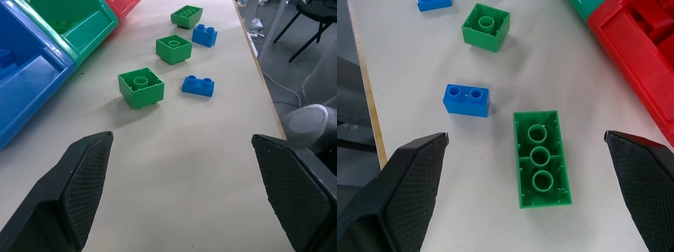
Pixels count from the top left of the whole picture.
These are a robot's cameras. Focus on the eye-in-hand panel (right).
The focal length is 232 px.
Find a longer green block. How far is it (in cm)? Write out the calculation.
Pixel: (541, 159)
Edges: (538, 112), (545, 206)
Span in the image = √((545 - 538)² + (206 - 112)²) = 94 px
Physical span ≈ 6.6 cm
Depth = focal length · physical span / span in the image = 232 · 6.6 / 94 = 16.3 cm
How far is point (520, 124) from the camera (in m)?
0.176
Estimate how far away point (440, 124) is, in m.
0.185
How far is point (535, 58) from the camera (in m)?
0.214
